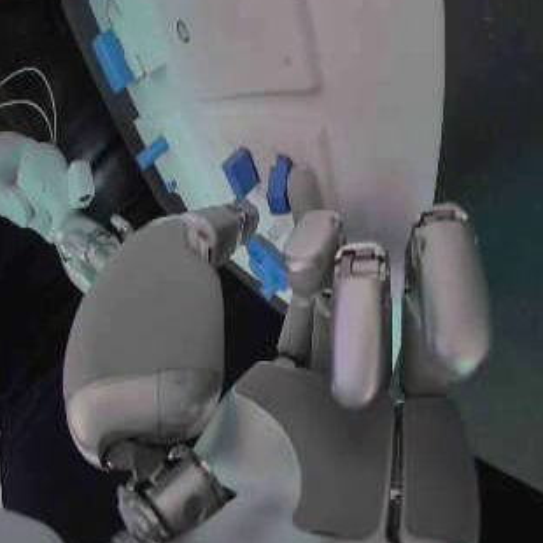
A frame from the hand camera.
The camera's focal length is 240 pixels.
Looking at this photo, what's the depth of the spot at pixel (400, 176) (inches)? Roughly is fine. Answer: That's 4 inches.
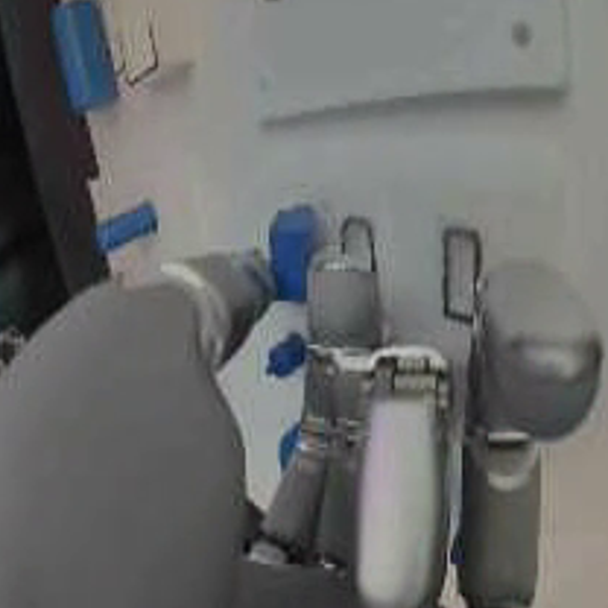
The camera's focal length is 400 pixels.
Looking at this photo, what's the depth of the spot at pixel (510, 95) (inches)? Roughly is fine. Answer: That's 4 inches.
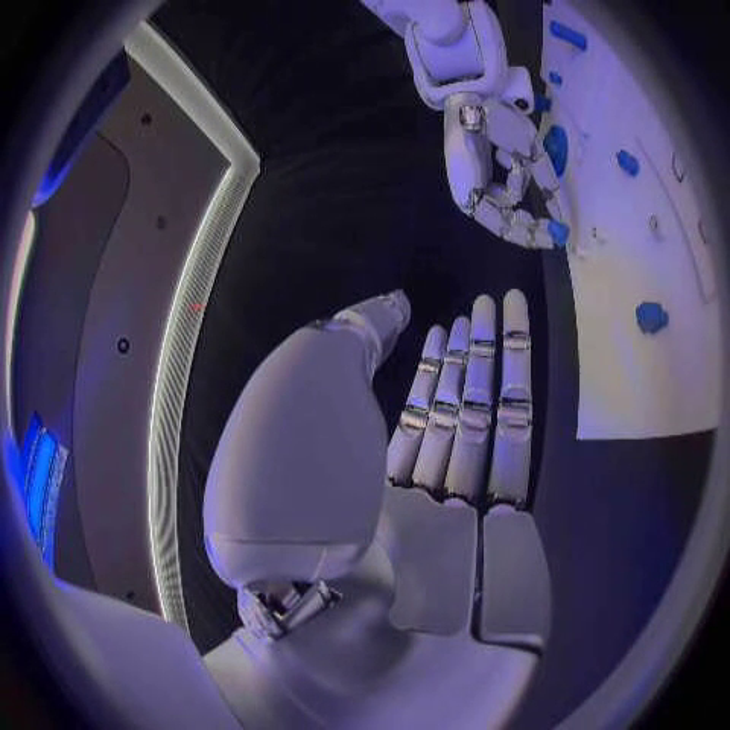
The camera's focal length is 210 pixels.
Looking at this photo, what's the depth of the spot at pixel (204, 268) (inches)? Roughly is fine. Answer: That's 40 inches.
